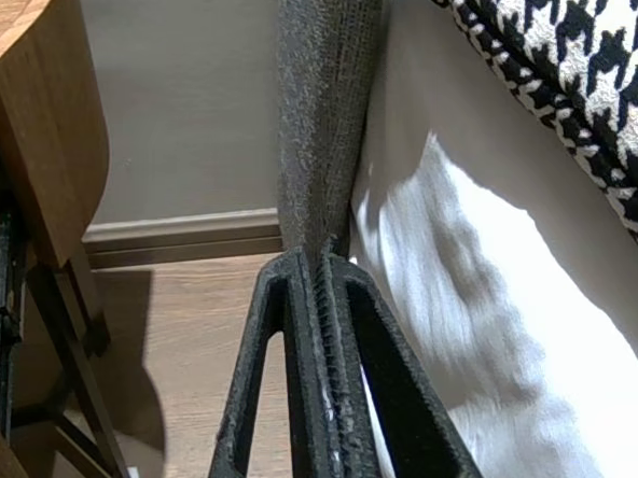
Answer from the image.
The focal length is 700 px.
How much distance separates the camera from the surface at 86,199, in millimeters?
About 453 mm.
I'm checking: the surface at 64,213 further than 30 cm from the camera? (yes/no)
Yes.
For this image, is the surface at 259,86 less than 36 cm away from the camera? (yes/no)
No.
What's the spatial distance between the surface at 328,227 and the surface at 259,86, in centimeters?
Roughly 40.2 cm in a straight line.
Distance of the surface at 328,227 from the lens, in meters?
Somewhere near 0.521 m.
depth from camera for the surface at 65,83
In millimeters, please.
The camera is 406 mm from the surface at 65,83.
